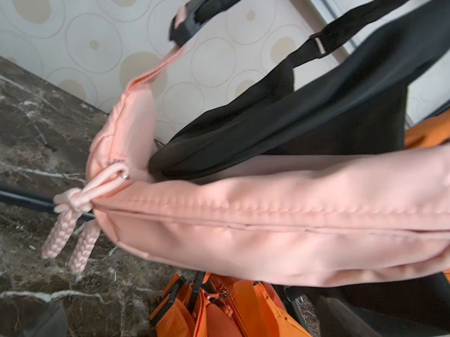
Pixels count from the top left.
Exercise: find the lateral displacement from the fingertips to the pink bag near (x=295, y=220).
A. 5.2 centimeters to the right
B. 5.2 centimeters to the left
A.
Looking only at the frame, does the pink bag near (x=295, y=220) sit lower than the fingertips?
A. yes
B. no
B.
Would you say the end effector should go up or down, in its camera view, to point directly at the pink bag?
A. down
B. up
B.
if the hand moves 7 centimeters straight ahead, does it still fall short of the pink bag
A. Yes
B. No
B.
